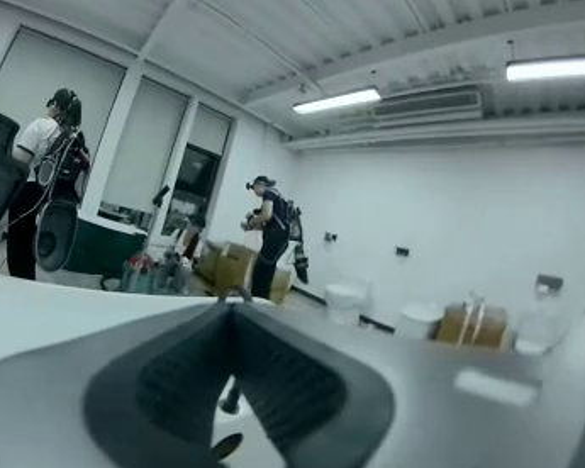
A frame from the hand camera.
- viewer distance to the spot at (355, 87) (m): 2.85
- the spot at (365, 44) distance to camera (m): 2.09
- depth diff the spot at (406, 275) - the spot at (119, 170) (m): 0.67
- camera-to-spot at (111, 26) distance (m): 1.81
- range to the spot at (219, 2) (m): 1.63
